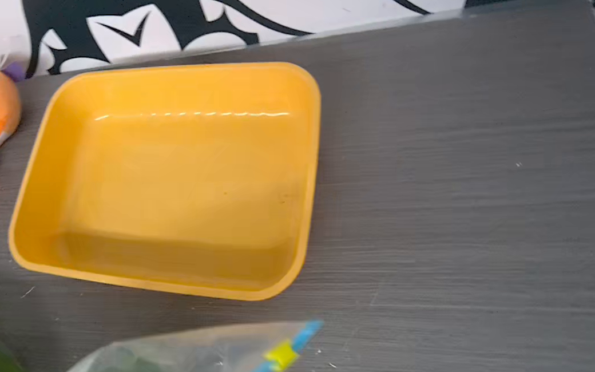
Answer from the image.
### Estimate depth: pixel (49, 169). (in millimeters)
about 443 millimeters

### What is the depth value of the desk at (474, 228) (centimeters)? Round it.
about 42 centimeters

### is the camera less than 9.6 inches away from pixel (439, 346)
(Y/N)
N

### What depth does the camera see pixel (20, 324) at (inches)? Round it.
about 17 inches

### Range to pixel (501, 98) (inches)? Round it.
about 18 inches

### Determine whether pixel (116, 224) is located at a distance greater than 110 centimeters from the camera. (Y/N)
N

